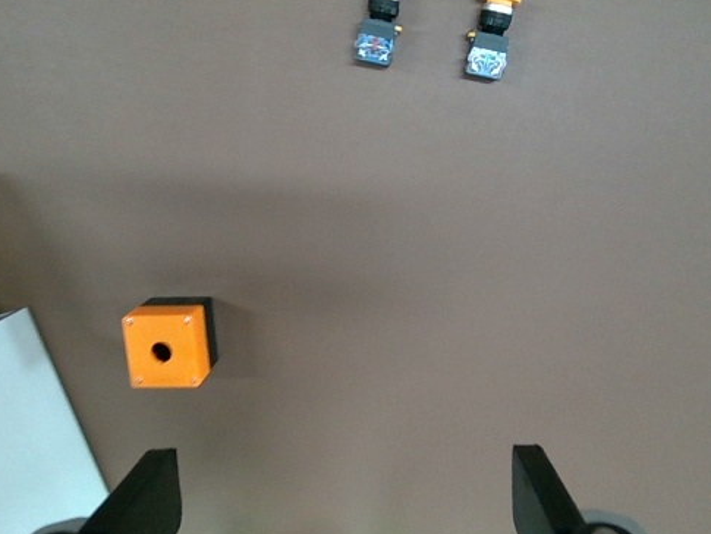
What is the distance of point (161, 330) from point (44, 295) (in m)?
0.172

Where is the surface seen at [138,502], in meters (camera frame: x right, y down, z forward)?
(-0.048, 0.052, 0.129)

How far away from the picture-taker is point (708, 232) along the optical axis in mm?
569

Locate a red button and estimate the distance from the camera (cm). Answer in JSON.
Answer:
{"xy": [380, 24], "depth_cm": 52.0}

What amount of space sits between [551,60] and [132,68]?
420 mm

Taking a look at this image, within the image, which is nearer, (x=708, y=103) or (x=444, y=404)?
(x=708, y=103)

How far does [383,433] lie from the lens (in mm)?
661

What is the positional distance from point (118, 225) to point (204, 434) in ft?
0.858

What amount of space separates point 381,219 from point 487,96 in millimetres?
164

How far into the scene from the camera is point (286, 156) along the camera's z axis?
0.588 m

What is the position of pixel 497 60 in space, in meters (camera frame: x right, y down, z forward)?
(0.134, -0.193, 0.519)

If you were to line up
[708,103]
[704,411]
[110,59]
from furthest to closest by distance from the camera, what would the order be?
[704,411] → [110,59] → [708,103]

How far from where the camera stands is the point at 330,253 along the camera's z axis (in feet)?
2.003

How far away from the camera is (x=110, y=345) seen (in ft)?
2.165

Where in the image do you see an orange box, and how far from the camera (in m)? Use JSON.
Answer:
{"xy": [170, 344], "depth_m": 0.582}

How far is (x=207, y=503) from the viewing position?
0.705 meters

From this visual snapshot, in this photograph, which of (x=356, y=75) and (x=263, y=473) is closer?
(x=356, y=75)

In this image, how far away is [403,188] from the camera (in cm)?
58.6

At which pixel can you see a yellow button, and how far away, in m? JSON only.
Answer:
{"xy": [493, 35], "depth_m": 0.516}

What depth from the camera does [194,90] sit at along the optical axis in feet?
1.898
